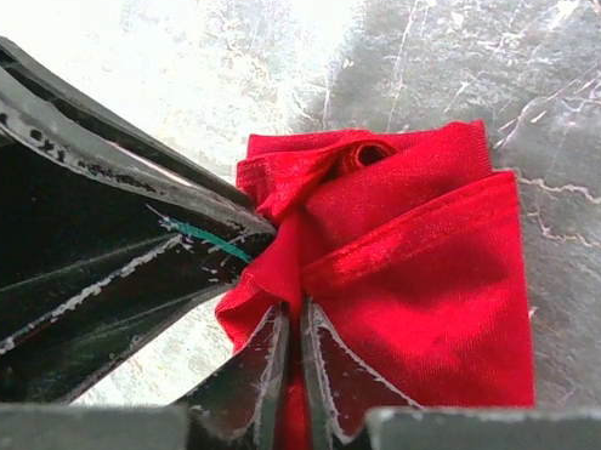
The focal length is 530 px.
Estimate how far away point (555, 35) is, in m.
0.12
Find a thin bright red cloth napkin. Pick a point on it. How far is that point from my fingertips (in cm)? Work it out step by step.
Where the fingertips would meet: at (295, 314), depth ~ 15.0 cm
Thin bright red cloth napkin: at (391, 205), depth ~ 12.9 cm
Ahead = object depth - fingertip depth = 12.9 - 15.0 = -2.1 cm
Right of the fingertips ~ 2.4 cm
Down from the fingertips ~ -2.9 cm
Straight-line distance = sqrt(ahead**2 + right**2 + down**2) = sqrt((-2.1)**2 + 2.4**2 + (-2.9)**2) = 4.3 cm
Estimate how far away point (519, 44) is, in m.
0.12
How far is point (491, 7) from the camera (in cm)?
13.0
